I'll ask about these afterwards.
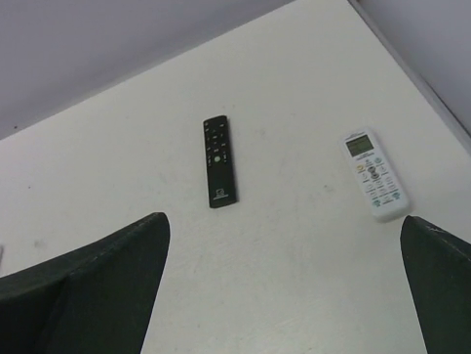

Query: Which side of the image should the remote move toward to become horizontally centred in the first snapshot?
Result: left
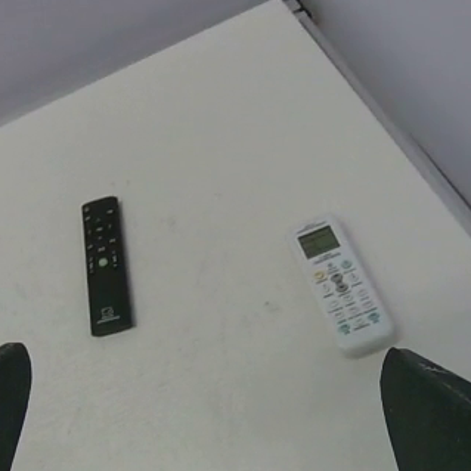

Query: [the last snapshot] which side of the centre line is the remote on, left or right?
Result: right
